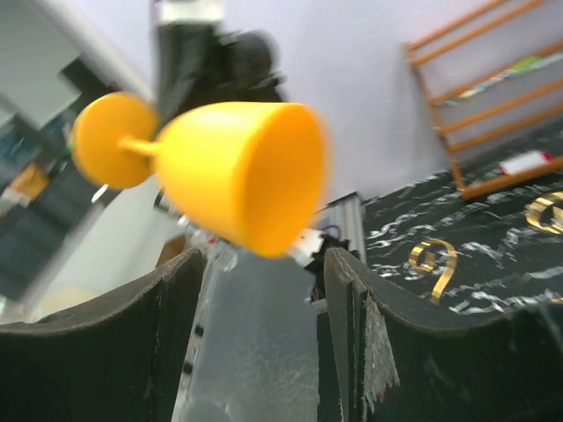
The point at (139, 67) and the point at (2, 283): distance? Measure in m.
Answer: ~1.747 metres
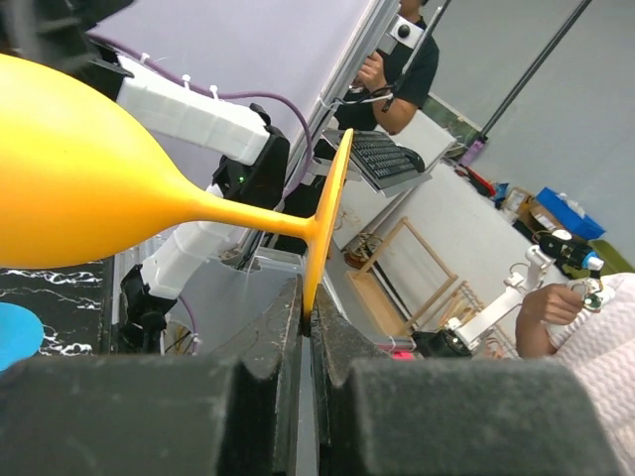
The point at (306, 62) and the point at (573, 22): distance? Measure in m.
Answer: ~2.613 metres
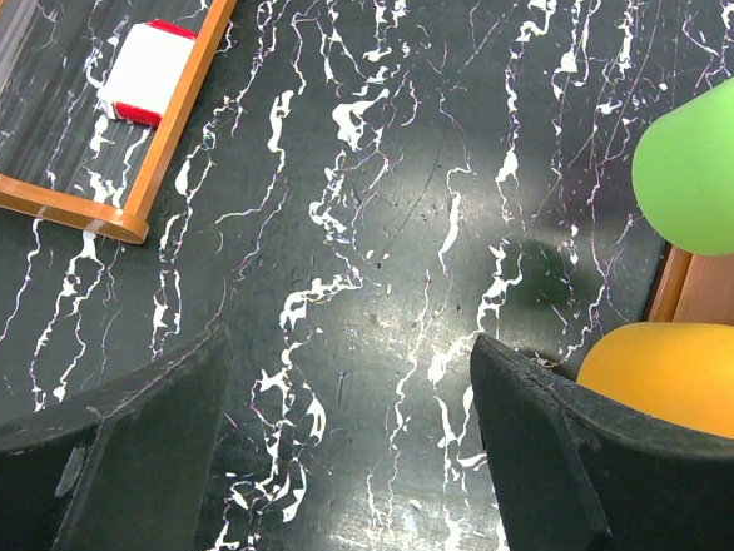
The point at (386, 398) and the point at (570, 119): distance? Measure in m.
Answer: ~0.260 metres
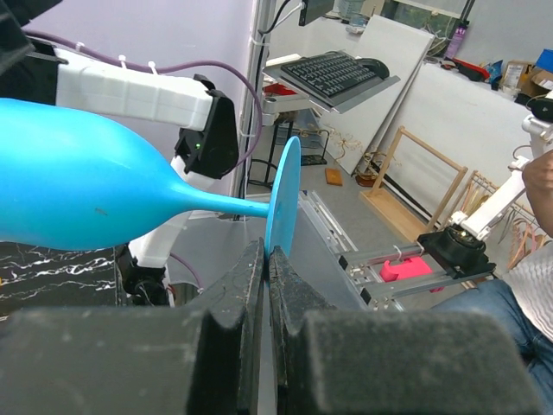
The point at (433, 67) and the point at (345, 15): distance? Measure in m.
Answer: ~1.385 metres
